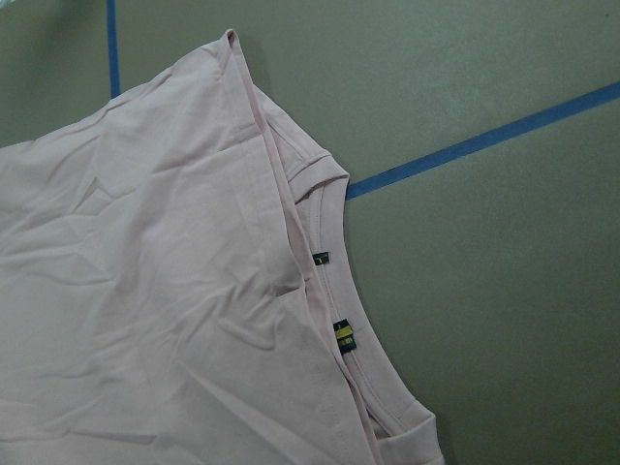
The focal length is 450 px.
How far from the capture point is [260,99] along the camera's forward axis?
1.147ft

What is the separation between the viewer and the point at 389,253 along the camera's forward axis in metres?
0.273

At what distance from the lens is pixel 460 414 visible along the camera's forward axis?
0.759ft

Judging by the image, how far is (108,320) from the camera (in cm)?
32.2

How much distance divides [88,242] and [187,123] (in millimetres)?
123

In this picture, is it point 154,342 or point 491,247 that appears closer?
point 491,247

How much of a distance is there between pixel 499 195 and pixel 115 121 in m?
0.319

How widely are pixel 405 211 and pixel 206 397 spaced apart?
16.9cm

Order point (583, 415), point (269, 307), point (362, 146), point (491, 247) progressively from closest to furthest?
point (583, 415)
point (491, 247)
point (269, 307)
point (362, 146)

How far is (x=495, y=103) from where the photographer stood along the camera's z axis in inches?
11.15

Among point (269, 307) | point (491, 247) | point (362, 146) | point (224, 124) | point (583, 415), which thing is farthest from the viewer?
point (224, 124)

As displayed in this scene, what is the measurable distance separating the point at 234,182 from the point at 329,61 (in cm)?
11.7

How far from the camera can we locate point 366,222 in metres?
0.285

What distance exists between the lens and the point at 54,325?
1.103ft

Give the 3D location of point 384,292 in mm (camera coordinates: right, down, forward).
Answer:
(43, 36, 266)

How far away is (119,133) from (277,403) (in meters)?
0.266

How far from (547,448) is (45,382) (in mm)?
323

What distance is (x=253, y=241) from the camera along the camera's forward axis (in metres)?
0.305

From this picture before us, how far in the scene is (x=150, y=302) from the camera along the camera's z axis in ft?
1.037

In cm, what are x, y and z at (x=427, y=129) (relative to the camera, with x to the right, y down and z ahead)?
(7.6, -6.6, 29.3)

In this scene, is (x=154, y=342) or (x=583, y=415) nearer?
(x=583, y=415)

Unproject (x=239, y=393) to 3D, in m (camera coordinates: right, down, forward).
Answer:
(-0.043, 0.099, 0.272)
